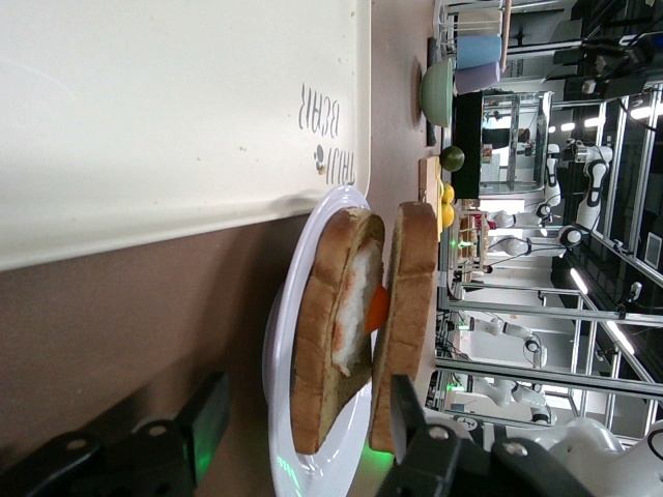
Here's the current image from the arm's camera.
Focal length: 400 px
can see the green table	No.
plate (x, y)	(277, 342)
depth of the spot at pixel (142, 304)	143 mm.
